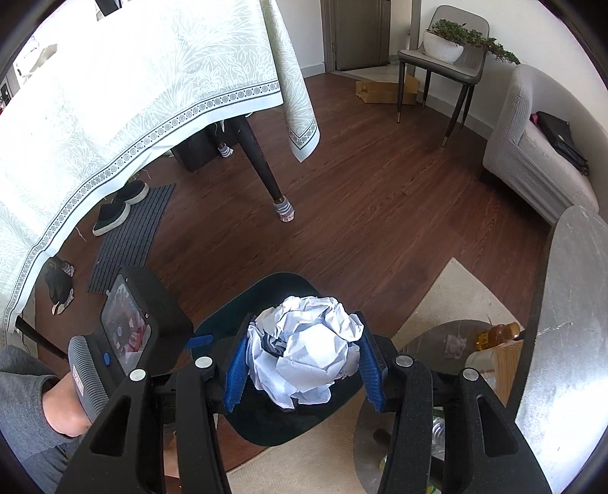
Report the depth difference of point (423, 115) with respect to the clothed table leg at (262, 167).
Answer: 55.5 cm
